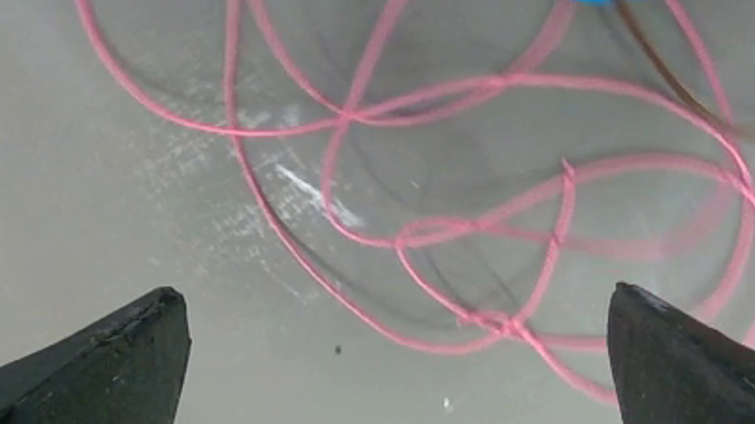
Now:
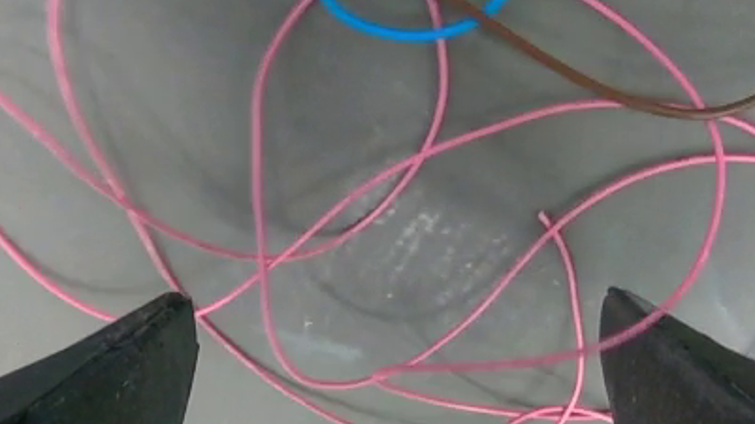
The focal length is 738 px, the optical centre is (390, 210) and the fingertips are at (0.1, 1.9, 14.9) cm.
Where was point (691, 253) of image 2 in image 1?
[652, 232]
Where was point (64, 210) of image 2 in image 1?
out of view
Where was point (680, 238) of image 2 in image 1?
[650, 217]
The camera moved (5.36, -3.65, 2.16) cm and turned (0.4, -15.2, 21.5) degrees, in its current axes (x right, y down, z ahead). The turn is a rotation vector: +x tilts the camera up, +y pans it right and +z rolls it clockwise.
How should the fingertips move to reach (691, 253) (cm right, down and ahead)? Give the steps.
Same point in image 1: (652, 232)
Lens distortion: small
With the camera's turn undone = (652, 232) rotated by (-0.4, 15.2, -21.5) degrees = (885, 89)
Disparity in x = 885 - 691 = 194 px
Pixels from centre = 885 - 390 = 495 px
Depth = (focal length · move right - pixels from centre · move ahead) / disparity = (738 · 5.36 - 495 · 2.16) / 194 = (3955.68 - 1069.2) / 194 = 2886.48 / 194 = 14.9 cm
Right of the camera = (x - centre x) · depth / focal length = (691 - 390) · 14.9 / 738 = 6.1 cm
Down from the camera = (y - centre y) · depth / focal length = (253 - 210) · 14.9 / 738 = 0.9 cm
Offset = (right, down, depth) - fingertips = (6.1, 0.9, 14.9) - (0.1, 1.9, 14.9) = (6.0, -1.0, 0.0) cm
Between the fingers? no
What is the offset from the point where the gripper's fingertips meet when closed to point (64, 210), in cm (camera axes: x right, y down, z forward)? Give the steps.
Same point in image 1: out of view, so can't triangulate
Estimated depth ≈ 17.2 cm
Right of the camera = (x - centre x) · depth / focal length = (64 - 390) · 17.2 / 738 = -7.6 cm
Down from the camera = (y - centre y) · depth / focal length = (210 - 210) · 17.2 / 738 = 0.0 cm
Offset = (right, down, depth) - fingertips = (-7.6, 0.0, 17.2) - (0.1, 1.9, 14.9) = (-7.7, -1.9, 2.3) cm
Between the fingers? no
